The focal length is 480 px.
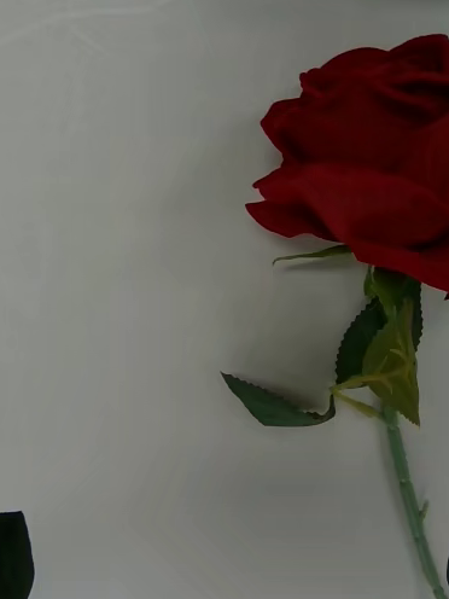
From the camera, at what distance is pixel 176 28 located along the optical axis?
17.2cm

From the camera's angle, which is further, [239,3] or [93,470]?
[93,470]

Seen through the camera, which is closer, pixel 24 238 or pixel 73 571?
pixel 24 238

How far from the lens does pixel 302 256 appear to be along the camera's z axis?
0.643ft

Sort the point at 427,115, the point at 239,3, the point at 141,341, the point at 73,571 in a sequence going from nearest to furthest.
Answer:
the point at 427,115 < the point at 239,3 < the point at 141,341 < the point at 73,571

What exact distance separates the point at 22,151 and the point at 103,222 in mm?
40

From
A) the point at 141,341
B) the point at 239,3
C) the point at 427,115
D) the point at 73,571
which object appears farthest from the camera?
the point at 73,571

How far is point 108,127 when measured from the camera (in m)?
0.180

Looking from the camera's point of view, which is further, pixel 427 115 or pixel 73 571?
pixel 73 571

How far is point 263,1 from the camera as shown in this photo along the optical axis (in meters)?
0.171

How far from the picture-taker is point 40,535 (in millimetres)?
225

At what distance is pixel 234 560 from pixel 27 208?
0.625 feet

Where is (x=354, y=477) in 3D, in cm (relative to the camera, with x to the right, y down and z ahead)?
(6.2, 8.6, 22.6)

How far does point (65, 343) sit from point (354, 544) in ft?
0.562

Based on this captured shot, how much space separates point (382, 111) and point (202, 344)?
11.5cm

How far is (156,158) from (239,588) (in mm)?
211

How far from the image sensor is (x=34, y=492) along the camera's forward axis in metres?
0.219

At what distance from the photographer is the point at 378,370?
0.184 metres

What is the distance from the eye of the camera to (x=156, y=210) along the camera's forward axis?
0.620ft

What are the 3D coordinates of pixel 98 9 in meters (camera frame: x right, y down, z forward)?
(-0.046, -0.105, 0.169)

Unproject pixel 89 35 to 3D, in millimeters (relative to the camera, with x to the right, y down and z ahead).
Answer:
(-49, -96, 172)

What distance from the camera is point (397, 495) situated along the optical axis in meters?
0.229

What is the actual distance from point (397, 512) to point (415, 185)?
17.4 centimetres
